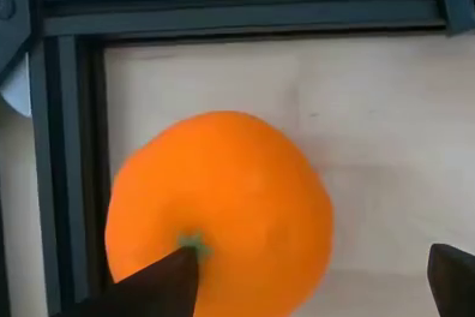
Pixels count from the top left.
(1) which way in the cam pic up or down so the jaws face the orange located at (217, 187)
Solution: up
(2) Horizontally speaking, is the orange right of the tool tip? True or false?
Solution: false
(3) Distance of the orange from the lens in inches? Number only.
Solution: 4.5
